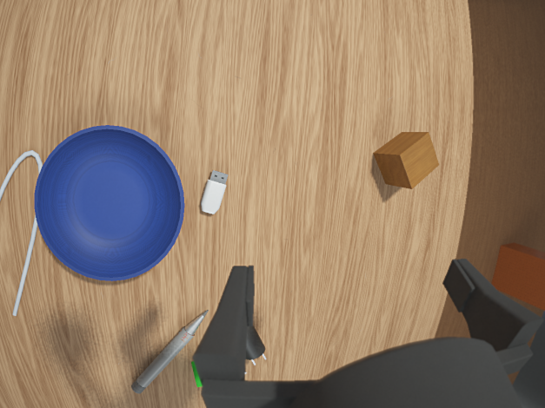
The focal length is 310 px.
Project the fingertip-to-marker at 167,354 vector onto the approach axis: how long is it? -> 7.2 cm forward.
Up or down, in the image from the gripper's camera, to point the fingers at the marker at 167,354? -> Down from the camera's view.
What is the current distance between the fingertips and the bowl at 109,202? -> About 20.8 cm straight-line.
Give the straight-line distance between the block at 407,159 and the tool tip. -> Close to 20.9 cm.
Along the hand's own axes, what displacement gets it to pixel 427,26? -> The fingertips need to go 16.9 cm right, 13.0 cm up and 30.6 cm forward.
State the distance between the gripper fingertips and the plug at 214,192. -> That's about 16.8 cm.
